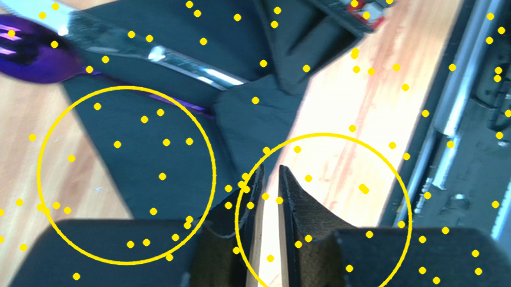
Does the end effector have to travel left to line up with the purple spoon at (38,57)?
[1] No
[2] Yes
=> [2] Yes
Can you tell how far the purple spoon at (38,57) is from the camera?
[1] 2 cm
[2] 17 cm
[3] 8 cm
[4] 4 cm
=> [2] 17 cm
